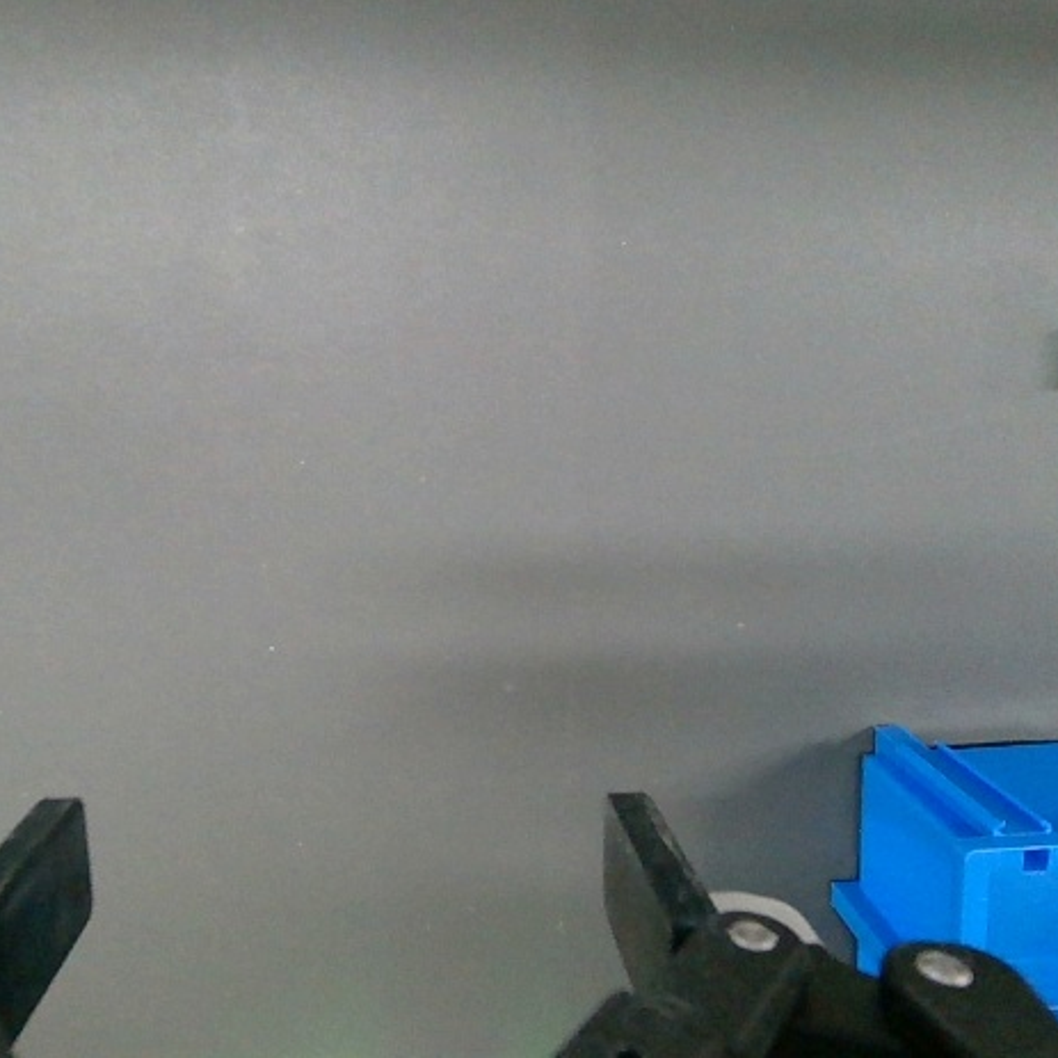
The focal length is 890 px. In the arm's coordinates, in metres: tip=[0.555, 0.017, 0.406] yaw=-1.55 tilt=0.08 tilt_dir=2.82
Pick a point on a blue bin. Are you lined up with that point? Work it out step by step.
Blue bin: pixel (995, 846)
Going straight down, the gripper lands at: (406, 510)
Offset right in the picture ≈ 0.305 m
Offset up in the picture ≈ -0.161 m
Picture right, in the arm's axes = (cos(yaw), sin(yaw)) = (cos(-1.55), sin(-1.55)) = (0.021, -1.000)
Picture up, in the arm's axes = (-sin(yaw), cos(yaw)) = (1.000, 0.021)
Move = offset right × picture right + offset up × picture up = 0.305 × (0.021, -1.000) + (-0.161) × (1.000, 0.021) = (-0.155, -0.308) m
Goal = tip + move = (0.555, 0.017) + (-0.155, -0.308) = (0.400, -0.291) m
Distance to move = √((-0.155)² + (-0.308)²) = 0.345 m
Lined up (within 0.02 m)? 0.345 ≥ 0.02, so no
